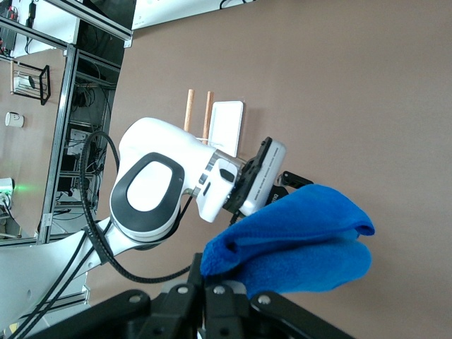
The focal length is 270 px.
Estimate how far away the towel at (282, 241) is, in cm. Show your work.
Real size ≈ 5.7 cm
Edges: (264, 207), (309, 291)
Size in the image = sqrt((309 - 264)^2 + (291 - 207)^2) = 95 px
Depth = focal length * real size / size in the image = 270 * 5.7 / 95 = 16.2 cm
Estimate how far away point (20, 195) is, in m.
1.934
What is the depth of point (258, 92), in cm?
73.4
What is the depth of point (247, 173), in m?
0.361
